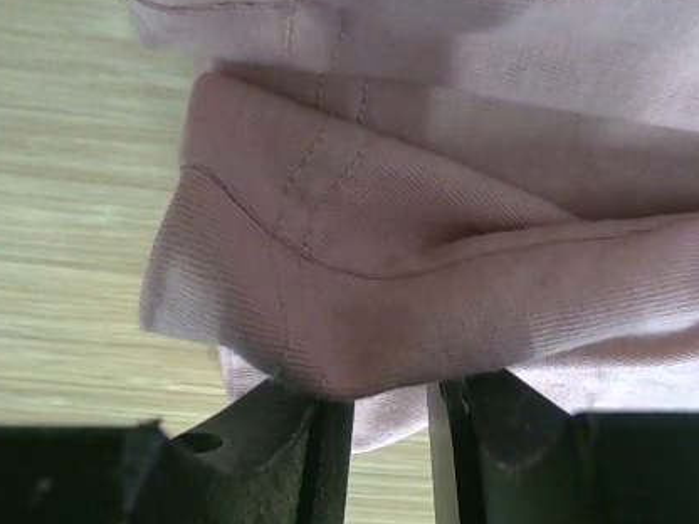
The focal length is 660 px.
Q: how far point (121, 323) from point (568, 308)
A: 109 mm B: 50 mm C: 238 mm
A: A
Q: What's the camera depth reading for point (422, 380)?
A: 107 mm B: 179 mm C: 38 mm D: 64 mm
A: A
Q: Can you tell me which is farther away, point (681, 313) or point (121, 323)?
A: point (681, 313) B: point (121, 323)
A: B
